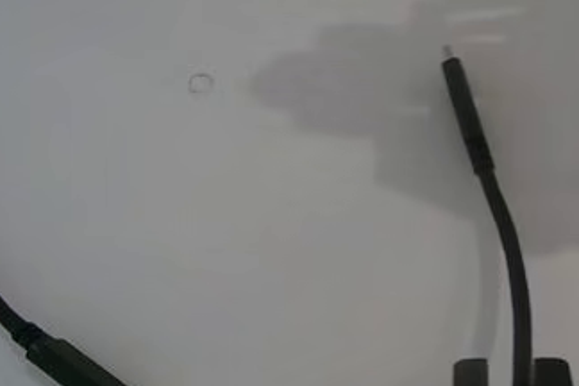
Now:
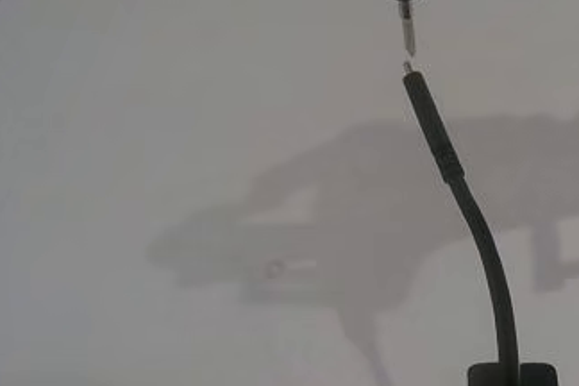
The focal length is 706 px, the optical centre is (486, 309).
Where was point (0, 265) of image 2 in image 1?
out of view
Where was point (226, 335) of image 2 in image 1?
[123, 139]
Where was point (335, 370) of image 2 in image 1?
[261, 220]
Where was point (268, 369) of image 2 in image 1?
[172, 198]
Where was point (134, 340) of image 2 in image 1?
out of view
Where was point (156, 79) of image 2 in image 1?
out of view
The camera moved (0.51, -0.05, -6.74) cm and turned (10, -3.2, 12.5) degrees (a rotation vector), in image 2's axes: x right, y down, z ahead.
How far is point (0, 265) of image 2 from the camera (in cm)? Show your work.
Match in image 1: out of view, so can't triangulate
Depth: about 31.4 cm
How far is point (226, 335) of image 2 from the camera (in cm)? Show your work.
Match in image 1: (123, 139)
Lens distortion: small
Without the rotation = (123, 139) rotated by (-10, 3.2, -12.5) degrees = (163, 341)
Parallax in x = 163 - 226 = -63 px
Pixels from centre = 163 - 486 = -323 px
Depth = (focal length * move right - pixels from centre * move ahead) / parallax = (706 * 0.51 - (-323) * (-6.74)) / (-63) = (360.06 - 2177.02) / (-63) = -1816.96 / (-63) = 28.8 cm
